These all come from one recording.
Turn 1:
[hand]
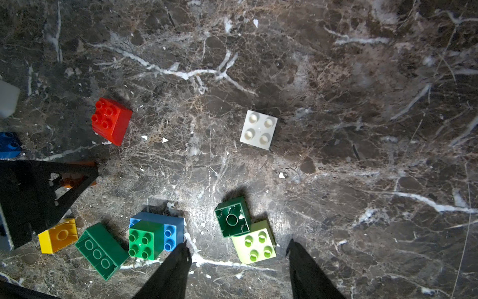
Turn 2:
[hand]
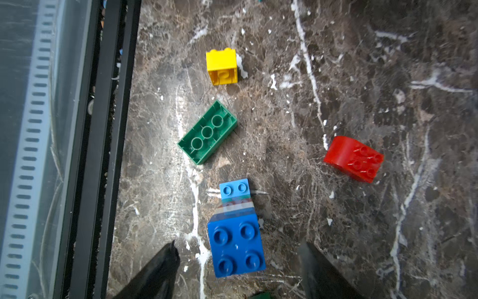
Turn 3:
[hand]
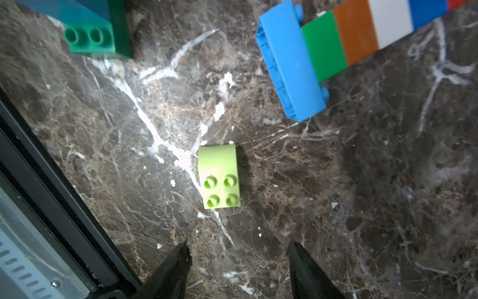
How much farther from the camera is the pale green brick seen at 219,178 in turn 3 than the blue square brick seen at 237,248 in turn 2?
34mm

